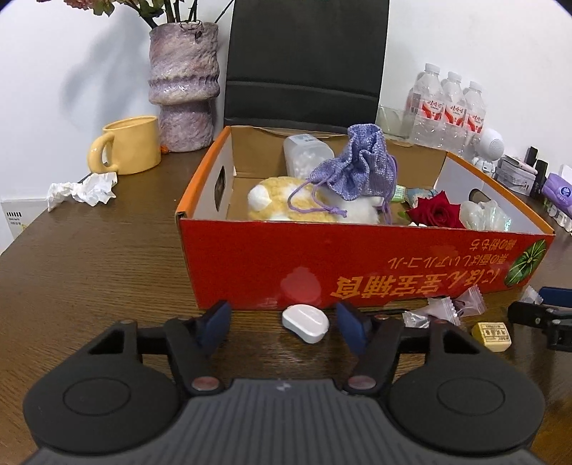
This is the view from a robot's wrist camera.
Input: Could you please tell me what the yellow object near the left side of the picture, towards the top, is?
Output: It is a yellow mug.
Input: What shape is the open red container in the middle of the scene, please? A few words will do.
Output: Rectangular box shape
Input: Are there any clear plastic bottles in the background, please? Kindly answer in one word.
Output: Yes
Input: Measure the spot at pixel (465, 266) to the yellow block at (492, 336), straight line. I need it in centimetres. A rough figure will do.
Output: 6
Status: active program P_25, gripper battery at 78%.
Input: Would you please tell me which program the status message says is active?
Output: The active program is P_25.
